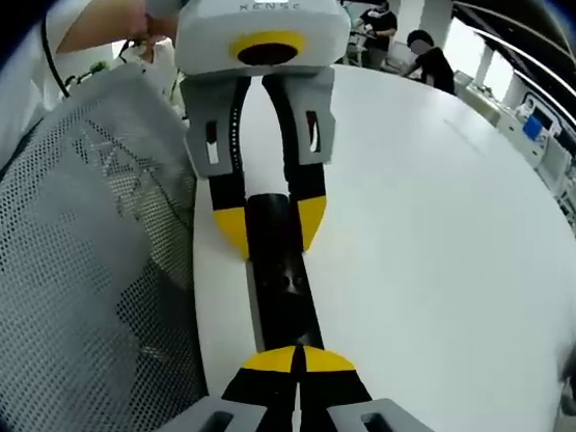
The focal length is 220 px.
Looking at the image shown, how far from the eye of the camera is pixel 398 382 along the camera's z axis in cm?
10.7

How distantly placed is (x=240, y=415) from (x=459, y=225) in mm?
275

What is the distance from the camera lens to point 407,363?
115 millimetres

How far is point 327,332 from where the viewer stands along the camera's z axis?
0.438ft

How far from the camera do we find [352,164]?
0.821ft

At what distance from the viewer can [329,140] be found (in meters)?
0.131

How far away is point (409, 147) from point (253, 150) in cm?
23.5

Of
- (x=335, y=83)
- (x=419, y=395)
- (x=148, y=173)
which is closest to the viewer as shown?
(x=419, y=395)

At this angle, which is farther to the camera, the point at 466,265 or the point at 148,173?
the point at 148,173

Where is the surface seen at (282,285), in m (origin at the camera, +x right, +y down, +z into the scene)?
(-0.004, 0.046, 0.140)

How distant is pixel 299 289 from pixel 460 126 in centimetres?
64.6

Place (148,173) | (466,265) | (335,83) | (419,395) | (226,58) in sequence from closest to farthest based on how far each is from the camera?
1. (226,58)
2. (419,395)
3. (466,265)
4. (148,173)
5. (335,83)

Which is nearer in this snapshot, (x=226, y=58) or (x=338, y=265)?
(x=226, y=58)

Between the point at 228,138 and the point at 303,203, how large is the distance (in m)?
0.063

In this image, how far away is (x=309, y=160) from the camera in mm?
135

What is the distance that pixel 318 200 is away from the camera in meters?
0.145

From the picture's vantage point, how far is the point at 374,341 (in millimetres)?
129

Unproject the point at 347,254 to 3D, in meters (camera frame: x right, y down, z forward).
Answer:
(0.049, 0.032, 0.173)

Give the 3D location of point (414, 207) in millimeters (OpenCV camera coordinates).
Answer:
(139, -13, 213)

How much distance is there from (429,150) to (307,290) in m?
0.322

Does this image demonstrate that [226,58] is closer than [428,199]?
Yes

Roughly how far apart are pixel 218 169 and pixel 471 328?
0.246m

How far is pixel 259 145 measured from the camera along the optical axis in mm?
265
